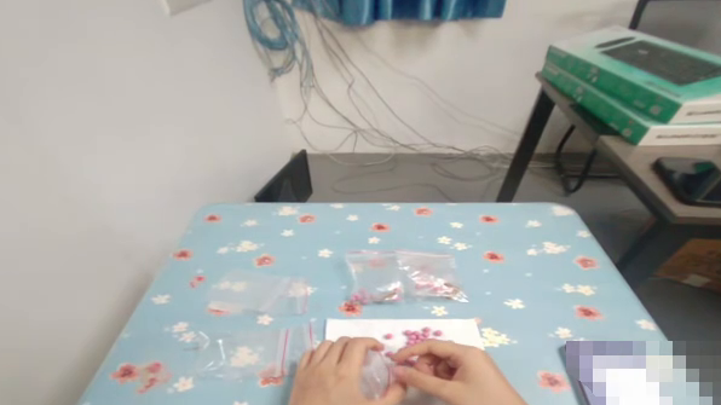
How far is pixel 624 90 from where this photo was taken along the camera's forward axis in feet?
2.595

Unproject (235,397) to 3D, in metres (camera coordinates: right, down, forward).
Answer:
(-0.122, 0.250, 0.330)

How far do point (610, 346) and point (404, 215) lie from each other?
35.1cm

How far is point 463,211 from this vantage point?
24.66 inches

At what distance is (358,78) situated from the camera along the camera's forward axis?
2.016 metres

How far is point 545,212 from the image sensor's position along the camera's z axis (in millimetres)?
613

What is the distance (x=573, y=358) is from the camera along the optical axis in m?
0.371

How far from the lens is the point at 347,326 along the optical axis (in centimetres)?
40.8

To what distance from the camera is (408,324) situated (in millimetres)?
410

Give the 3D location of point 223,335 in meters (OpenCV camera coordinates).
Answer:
(-0.154, 0.195, 0.397)

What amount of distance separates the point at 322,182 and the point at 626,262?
4.933 ft

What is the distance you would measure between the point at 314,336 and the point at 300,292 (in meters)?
0.085

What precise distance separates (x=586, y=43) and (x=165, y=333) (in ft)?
3.819

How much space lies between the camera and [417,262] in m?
0.506

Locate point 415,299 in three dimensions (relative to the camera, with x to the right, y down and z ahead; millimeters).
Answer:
(65, 153, 439)

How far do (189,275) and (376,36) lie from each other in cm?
176.2

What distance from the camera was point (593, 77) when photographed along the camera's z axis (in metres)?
0.883
